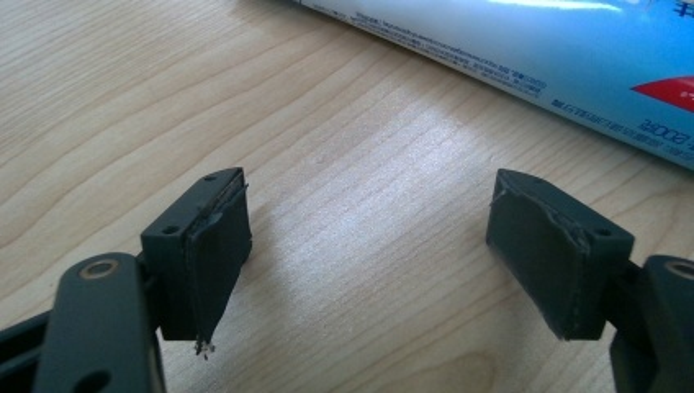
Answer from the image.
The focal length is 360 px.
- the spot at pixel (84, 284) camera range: 62 millimetres
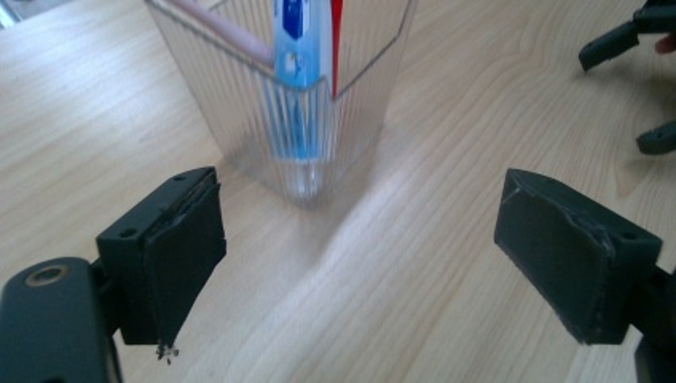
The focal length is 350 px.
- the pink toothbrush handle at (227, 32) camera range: 195 millimetres
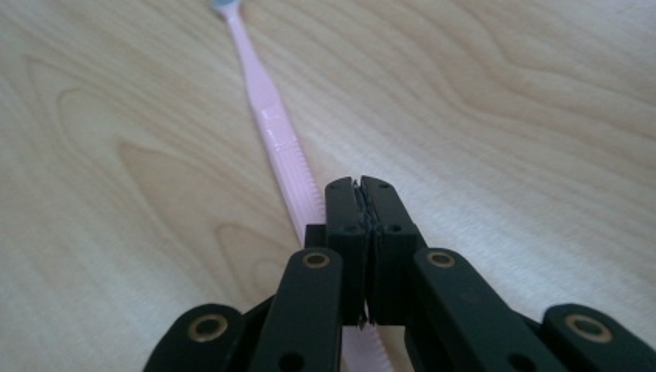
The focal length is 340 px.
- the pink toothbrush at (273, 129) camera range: 133 millimetres
